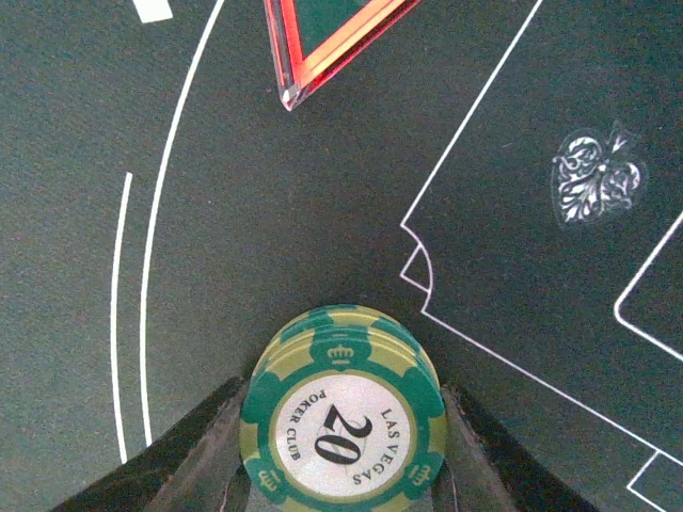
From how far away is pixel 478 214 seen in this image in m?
0.09

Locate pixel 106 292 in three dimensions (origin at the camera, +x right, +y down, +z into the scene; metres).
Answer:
(-0.054, 0.009, 0.095)

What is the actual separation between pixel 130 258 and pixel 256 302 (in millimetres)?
30

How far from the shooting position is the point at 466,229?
90 millimetres

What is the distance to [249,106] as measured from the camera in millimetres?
88

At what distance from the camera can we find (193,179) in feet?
0.30

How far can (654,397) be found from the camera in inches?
3.71

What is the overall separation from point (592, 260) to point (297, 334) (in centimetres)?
6.5

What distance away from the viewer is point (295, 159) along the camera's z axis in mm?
89

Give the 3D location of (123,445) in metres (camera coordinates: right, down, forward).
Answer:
(-0.053, 0.046, 0.101)

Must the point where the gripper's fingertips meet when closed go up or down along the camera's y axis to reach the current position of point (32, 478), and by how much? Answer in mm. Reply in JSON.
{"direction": "down", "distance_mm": 22}

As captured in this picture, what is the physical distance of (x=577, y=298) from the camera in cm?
9.1

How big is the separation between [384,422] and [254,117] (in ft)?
0.22

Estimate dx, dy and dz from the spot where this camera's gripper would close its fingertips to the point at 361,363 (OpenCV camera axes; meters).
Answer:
(0.002, -0.014, -0.019)

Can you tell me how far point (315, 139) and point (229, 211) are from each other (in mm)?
24

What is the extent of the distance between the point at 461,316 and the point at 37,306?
97 millimetres

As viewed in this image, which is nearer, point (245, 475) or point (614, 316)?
point (245, 475)

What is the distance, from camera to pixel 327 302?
0.307 ft

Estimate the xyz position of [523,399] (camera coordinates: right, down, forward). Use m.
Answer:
(0.042, 0.033, 0.095)

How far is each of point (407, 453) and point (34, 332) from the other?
0.292ft

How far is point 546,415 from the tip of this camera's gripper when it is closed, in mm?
46

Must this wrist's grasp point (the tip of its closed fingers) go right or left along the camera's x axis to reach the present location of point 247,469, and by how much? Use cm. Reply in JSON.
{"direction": "left", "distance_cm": 1.8}

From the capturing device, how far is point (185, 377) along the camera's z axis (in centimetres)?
9.8
